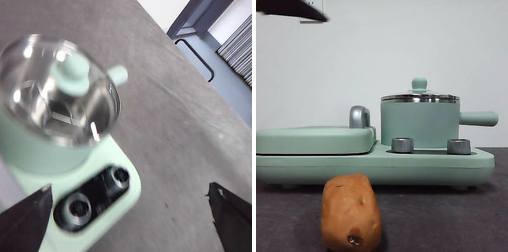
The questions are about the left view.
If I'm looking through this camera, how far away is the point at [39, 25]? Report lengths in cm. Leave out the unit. 59.6
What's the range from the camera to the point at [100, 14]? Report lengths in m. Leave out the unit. 0.765
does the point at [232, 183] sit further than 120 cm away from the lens No.
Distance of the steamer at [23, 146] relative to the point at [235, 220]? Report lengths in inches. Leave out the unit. 10.1
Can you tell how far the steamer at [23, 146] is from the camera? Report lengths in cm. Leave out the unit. 29.7
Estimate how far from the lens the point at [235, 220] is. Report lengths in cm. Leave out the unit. 9.3
